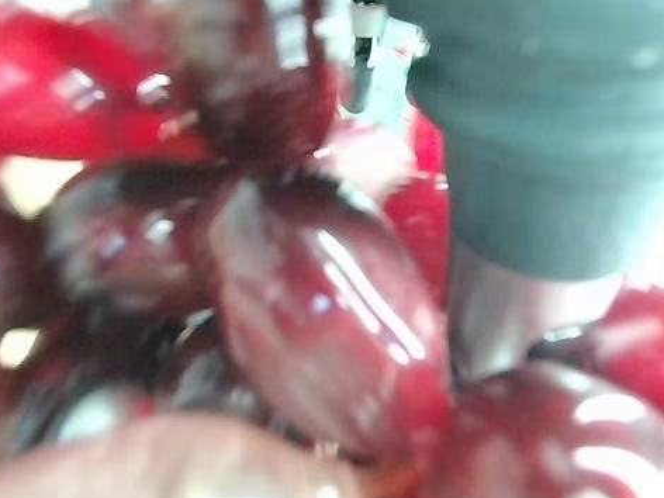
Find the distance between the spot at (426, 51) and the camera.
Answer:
6.4 cm
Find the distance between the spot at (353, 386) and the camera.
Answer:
6.7 cm
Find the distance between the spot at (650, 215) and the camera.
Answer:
7.5 cm
